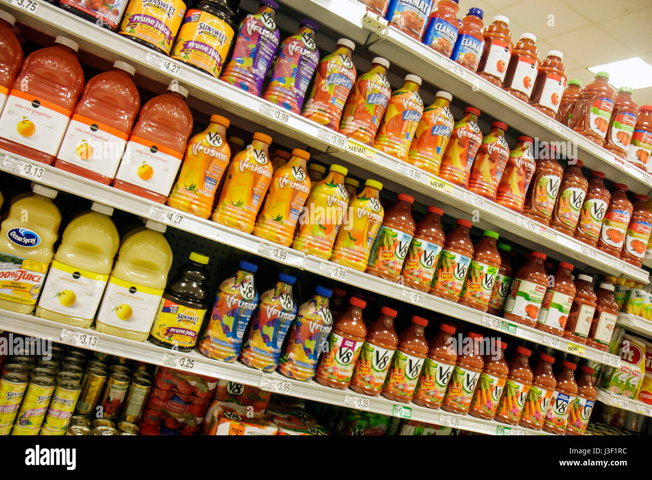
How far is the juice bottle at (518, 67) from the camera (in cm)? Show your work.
Opposite edges: (532, 33), (515, 96)
Physical size ≈ 34.3 cm
Size in the image = √((532 − 515)² + (96 − 33)²) = 65 px
Focal length ≈ 410 px
Depth = focal length × physical size / size in the image = 410 × 34.3 / 65 = 216.4 cm
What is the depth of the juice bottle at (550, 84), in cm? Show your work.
Opposite edges: (559, 50), (542, 112)
Physical size ≈ 34.9 cm
Size in the image = √((559 − 542)² + (112 − 50)²) = 64 px
Depth = focal length × physical size / size in the image = 410 × 34.9 / 64 = 223.6 cm
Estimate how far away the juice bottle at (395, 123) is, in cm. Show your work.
Opposite edges: (416, 75), (390, 155)
Physical size ≈ 39.6 cm
Size in the image = √((416 − 390)² + (155 − 75)²) = 84 px
Depth = focal length × physical size / size in the image = 410 × 39.6 / 84 = 193.3 cm
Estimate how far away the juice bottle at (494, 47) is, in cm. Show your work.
Opposite edges: (503, 15), (491, 83)
Physical size ≈ 35.2 cm
Size in the image = √((503 − 491)² + (83 − 15)²) = 69 px
Depth = focal length × physical size / size in the image = 410 × 35.2 / 69 = 209.2 cm
